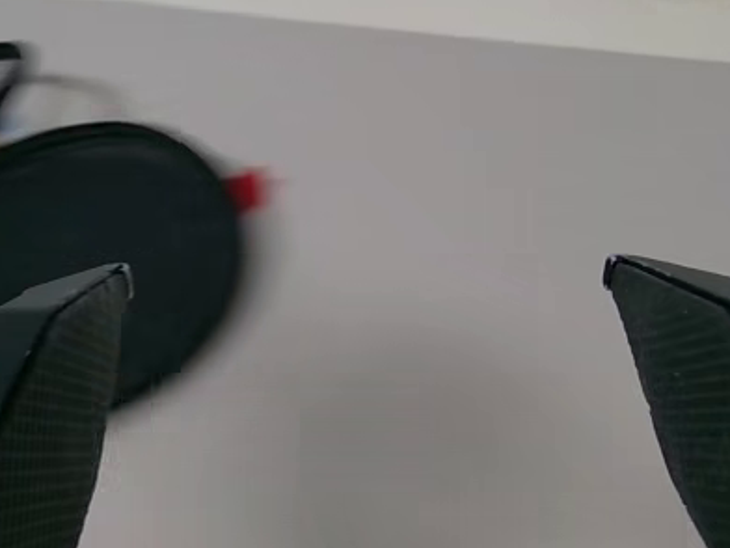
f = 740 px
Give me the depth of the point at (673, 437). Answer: approximately 3.8 inches
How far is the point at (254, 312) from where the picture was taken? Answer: approximately 12.8 inches
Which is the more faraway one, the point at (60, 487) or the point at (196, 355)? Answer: the point at (196, 355)
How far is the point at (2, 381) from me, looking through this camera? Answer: approximately 2.6 inches
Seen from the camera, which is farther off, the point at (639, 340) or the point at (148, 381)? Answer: the point at (148, 381)
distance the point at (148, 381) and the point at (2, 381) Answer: approximately 8.9 inches
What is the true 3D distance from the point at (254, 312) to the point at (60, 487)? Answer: approximately 9.8 inches
